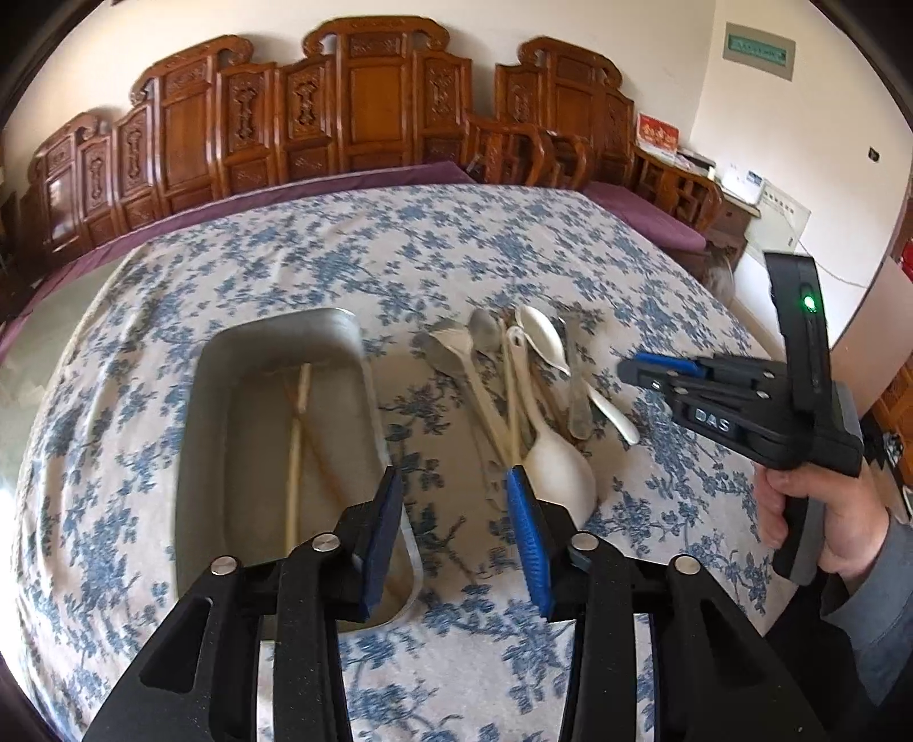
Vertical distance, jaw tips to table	8.3cm
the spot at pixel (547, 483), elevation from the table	2.1cm
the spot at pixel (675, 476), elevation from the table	0.0cm
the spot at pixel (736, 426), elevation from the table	10.2cm
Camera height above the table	20.4cm
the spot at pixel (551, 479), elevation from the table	2.2cm
